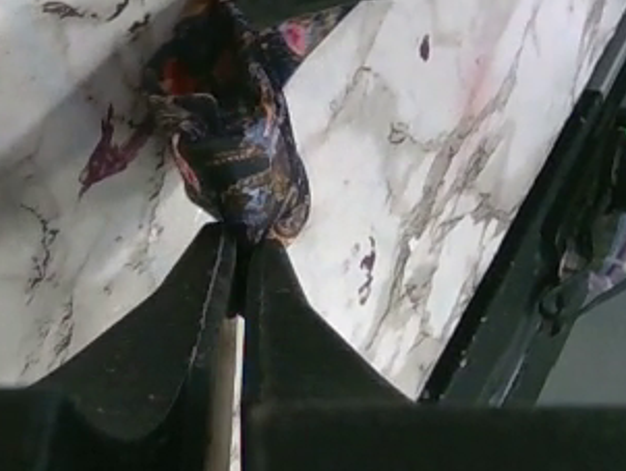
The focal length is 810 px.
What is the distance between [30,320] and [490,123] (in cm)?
24.3

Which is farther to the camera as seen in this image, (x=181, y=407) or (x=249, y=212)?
(x=249, y=212)

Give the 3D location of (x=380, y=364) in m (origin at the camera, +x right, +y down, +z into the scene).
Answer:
(0.026, 0.049, 0.321)

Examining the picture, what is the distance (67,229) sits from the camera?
174 millimetres

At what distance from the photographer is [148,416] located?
0.221 feet

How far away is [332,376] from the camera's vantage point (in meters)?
0.082

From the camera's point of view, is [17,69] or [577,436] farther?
[17,69]

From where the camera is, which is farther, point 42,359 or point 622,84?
point 622,84

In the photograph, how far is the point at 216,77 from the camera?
0.530 feet

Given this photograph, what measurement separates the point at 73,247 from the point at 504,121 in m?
0.248

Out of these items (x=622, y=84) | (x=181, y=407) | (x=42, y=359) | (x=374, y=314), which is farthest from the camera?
(x=622, y=84)

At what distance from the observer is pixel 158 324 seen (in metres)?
0.096

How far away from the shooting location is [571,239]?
478 mm

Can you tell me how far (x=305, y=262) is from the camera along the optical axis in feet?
0.847

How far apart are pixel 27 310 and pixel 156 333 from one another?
0.289 feet

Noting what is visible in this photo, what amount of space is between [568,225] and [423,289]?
166mm

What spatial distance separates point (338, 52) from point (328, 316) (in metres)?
0.089

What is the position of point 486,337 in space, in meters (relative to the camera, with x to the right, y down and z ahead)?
(0.087, 0.050, 0.421)

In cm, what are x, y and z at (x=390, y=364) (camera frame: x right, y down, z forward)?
(3.1, 5.0, 33.1)

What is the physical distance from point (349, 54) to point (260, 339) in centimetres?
17.2

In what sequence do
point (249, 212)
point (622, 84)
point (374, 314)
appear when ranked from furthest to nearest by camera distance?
point (622, 84)
point (374, 314)
point (249, 212)

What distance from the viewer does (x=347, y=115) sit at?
258 mm

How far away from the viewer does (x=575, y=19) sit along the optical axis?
0.424 m
